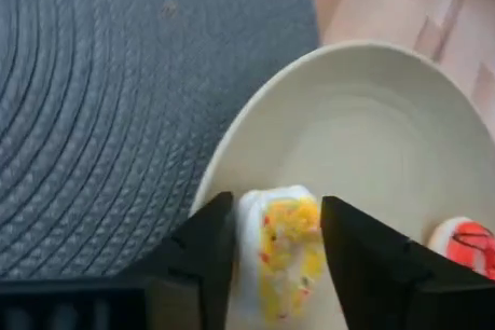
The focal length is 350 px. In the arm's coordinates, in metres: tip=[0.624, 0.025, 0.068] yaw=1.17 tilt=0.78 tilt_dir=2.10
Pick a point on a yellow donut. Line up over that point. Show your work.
Yellow donut: at (280, 245)
Going straight down, the gripper lands at: (283, 210)
Offset right in the image ≈ -0.008 m
Offset up in the image ≈ -0.011 m
Image right, in the arm's axes = (cos(yaw), sin(yaw)) = (cos(1.17), sin(1.17)) = (0.390, 0.921)
Image up, in the arm's axes = (-sin(yaw), cos(yaw)) = (-0.921, 0.390)
Move = offset right × image right + offset up × image up = -0.008 × (0.390, 0.921) + (-0.011) × (-0.921, 0.390) = (0.007, -0.012) m
Goal = tip + move = (0.624, 0.025) + (0.007, -0.012) = (0.631, 0.013) m
Distance to move = √(0.007² + (-0.012)²) = 0.014 m
Lined up before the move (within 0.02 m)? 0.014 < 0.02, so yes
